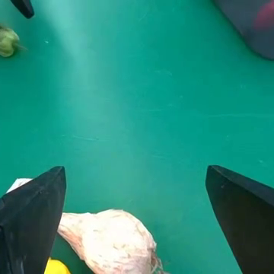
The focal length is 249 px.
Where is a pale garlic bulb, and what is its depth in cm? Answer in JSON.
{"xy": [111, 237], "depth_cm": 13.6}
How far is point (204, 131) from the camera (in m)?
0.207
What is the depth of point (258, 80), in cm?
23.1
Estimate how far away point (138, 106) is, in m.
0.216
